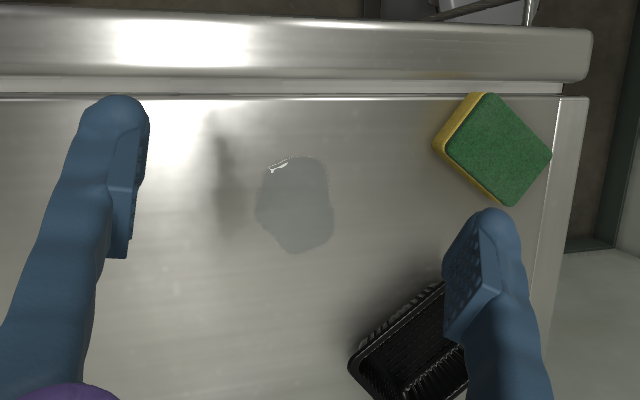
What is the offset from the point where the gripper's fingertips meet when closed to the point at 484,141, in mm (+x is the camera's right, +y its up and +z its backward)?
(145, 48, -228)

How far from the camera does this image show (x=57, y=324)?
6.3 centimetres

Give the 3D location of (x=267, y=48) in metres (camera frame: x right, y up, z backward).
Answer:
(-0.042, 0.120, -0.335)

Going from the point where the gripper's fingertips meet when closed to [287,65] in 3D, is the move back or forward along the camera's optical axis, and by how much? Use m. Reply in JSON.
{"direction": "forward", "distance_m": 0.206}

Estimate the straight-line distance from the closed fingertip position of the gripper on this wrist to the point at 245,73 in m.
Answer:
0.232

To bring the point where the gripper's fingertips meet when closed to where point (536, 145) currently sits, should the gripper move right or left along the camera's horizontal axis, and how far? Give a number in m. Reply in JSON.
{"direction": "right", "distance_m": 0.197}

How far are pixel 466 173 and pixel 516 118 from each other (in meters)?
0.062

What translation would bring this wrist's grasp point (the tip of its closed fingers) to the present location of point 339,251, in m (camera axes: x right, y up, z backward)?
(0.021, -0.051, -0.257)

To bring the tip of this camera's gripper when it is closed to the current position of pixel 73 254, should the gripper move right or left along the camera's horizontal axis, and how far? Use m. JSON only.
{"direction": "left", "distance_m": 0.041}

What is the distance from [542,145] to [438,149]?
9.5 centimetres

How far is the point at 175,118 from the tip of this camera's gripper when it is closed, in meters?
0.229

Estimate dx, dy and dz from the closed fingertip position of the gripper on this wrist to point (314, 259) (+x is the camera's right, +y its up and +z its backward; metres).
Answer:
(-0.002, -0.058, -0.253)

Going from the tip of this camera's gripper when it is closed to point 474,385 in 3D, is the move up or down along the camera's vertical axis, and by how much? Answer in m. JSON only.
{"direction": "down", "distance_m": 0.045}

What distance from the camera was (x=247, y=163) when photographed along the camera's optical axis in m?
0.351

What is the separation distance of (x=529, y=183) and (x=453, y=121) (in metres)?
0.093

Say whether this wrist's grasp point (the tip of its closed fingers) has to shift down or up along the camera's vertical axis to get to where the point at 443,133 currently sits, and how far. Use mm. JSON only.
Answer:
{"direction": "up", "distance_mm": 56}

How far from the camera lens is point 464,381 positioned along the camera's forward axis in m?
0.431

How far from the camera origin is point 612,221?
1.536 m

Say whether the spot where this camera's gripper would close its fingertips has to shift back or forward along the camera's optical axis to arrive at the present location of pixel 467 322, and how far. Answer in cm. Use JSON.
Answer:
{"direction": "back", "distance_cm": 2.4}

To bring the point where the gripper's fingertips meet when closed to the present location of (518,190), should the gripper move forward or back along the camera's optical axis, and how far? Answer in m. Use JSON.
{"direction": "forward", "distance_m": 0.250}
